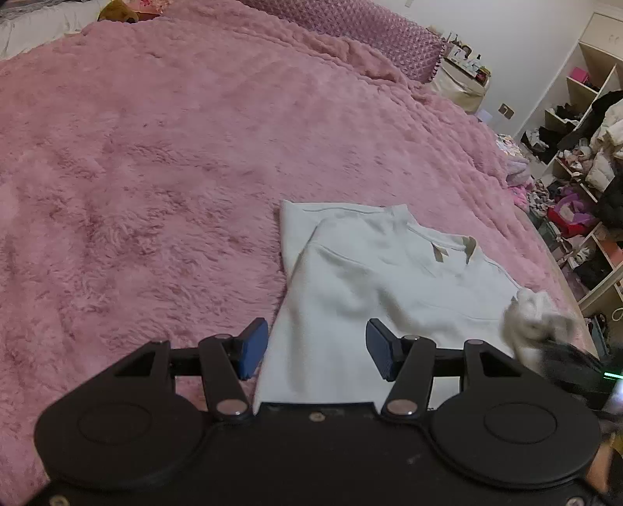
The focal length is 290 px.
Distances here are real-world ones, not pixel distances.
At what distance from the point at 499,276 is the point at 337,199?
0.996 ft

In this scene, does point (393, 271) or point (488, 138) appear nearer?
point (393, 271)

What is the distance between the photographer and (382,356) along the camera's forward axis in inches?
4.30

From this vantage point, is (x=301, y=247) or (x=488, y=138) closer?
(x=301, y=247)

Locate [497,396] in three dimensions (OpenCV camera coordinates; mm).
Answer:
(44, 36, 56)

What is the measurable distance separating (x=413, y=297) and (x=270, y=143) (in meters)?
0.30

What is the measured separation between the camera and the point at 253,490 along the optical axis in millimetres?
37

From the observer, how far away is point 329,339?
0.23 metres

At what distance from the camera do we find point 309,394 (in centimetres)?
19.9

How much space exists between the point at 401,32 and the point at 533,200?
1.68 m

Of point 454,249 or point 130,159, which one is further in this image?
point 454,249

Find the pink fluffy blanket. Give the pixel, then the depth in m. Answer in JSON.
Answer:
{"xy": [136, 174], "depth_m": 0.273}

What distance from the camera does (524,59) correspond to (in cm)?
168.0

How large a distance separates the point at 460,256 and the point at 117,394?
1.460ft

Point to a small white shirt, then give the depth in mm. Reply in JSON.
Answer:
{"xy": [373, 280], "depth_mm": 289}

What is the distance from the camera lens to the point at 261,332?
12.3cm

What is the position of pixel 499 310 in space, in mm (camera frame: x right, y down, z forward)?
(258, 84, 355)

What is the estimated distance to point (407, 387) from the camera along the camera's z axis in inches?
2.66

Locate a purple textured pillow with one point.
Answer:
(350, 34)

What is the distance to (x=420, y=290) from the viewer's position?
31.5 cm
